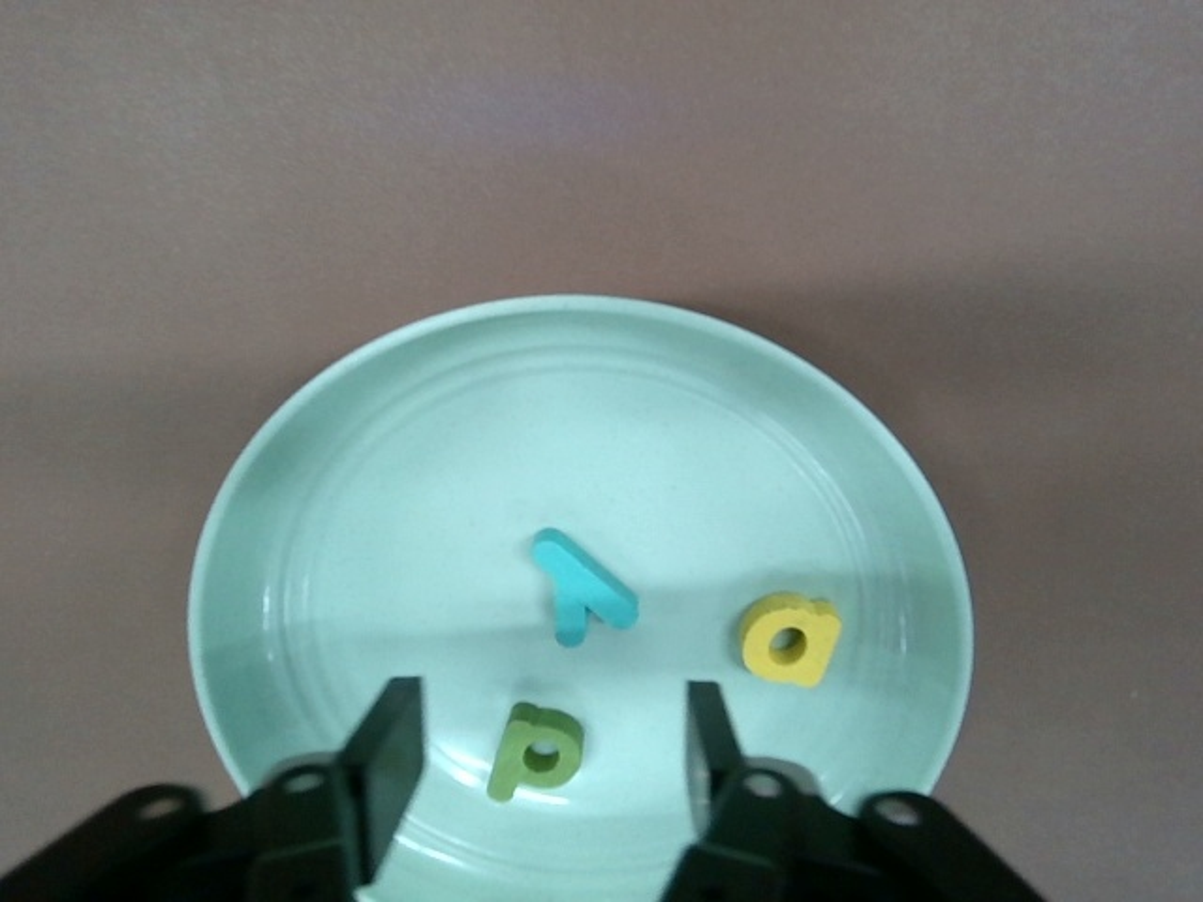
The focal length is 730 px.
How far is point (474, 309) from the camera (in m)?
0.150
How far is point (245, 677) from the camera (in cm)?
19.5
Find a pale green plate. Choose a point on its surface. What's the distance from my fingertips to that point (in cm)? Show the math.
Where the fingertips would meet: pixel (558, 718), depth ≈ 16.4 cm
Pale green plate: pixel (711, 468), depth ≈ 18.6 cm
Forward = object depth - fingertip depth = 18.6 - 16.4 = 2.2 cm
Right of the fingertips ≈ 3.8 cm
Down from the fingertips ≈ -5.6 cm
Straight-line distance = sqrt(forward^2 + right^2 + down^2) = sqrt(2.2^2 + 3.8^2 + (-5.6)^2) = 7.1 cm
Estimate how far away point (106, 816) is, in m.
0.106
